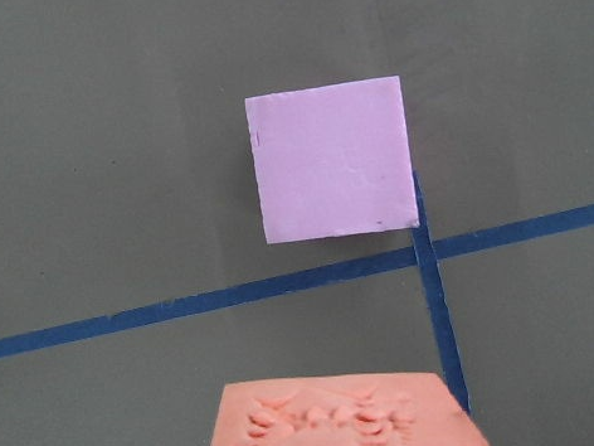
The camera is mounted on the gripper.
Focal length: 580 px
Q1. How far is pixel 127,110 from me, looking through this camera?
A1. ~28.1 centimeters

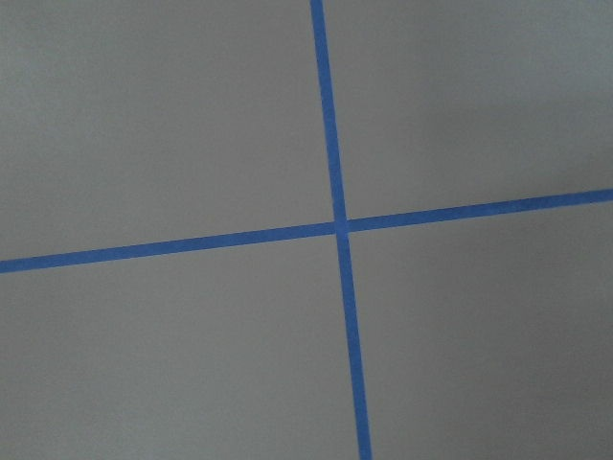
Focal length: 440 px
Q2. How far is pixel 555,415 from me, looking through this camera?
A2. ~35.2 centimeters

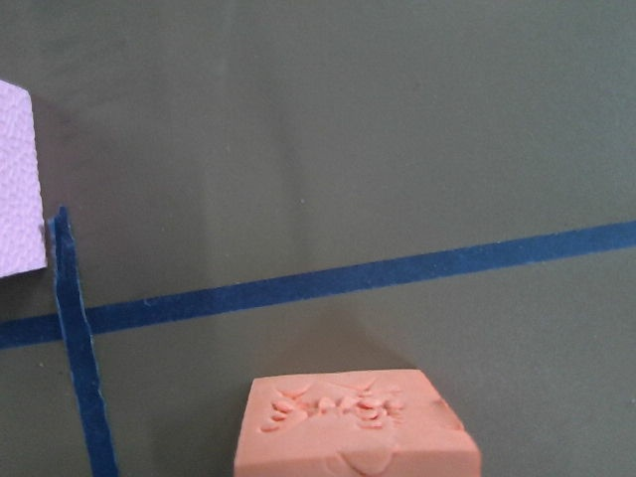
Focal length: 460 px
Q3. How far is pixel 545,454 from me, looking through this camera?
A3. ~18.1 centimeters

